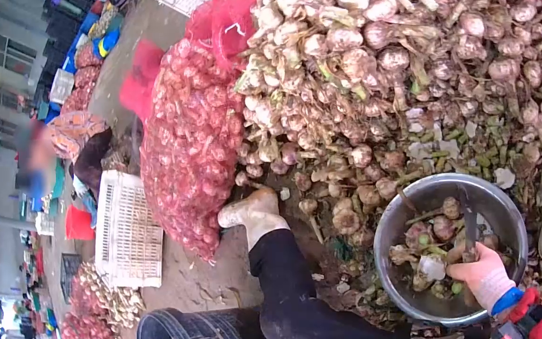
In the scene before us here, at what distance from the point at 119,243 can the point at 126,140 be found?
1155 millimetres

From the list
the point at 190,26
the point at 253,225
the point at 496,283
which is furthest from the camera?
the point at 190,26

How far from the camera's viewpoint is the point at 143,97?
4.189 ft

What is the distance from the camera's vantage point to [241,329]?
0.69m

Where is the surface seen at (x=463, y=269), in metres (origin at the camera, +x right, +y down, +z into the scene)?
(0.275, 0.153, 0.347)

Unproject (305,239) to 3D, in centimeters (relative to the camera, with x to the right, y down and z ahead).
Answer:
(9.6, 20.4, 83.7)

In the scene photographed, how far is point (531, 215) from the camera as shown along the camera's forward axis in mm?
436

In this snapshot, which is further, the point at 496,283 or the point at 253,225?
the point at 253,225

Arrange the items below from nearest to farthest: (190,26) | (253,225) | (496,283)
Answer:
(496,283), (253,225), (190,26)

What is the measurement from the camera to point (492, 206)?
17.68 inches

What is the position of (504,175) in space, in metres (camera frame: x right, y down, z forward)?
(0.503, 0.014, 0.494)

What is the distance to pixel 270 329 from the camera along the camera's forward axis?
535 mm

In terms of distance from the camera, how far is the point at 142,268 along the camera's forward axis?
128.8cm

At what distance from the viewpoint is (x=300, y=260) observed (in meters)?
0.69

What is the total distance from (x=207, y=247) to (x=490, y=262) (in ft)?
3.05

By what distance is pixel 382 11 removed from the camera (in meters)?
0.44

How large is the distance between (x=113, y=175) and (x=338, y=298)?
43.59 inches

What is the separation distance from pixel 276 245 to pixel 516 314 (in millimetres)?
569

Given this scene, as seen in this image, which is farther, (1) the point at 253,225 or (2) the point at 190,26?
(2) the point at 190,26

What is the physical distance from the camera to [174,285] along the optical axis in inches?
50.85

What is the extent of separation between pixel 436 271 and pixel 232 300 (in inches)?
30.54

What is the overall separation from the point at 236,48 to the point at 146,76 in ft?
2.32
